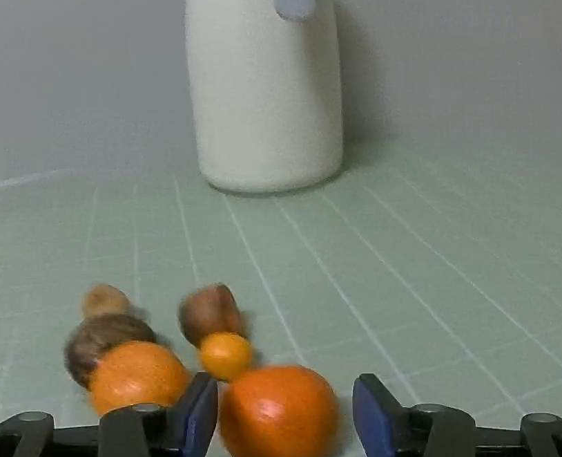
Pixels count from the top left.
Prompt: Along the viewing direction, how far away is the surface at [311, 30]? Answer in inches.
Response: About 14.8 in.

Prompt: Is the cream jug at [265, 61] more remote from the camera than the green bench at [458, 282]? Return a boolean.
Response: true

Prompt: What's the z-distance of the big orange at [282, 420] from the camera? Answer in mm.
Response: Estimated at 155 mm.

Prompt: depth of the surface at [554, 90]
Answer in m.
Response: It's roughly 0.596 m from the lens.

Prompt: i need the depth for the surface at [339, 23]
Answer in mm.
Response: Roughly 512 mm.

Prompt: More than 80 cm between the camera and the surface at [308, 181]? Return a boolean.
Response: false

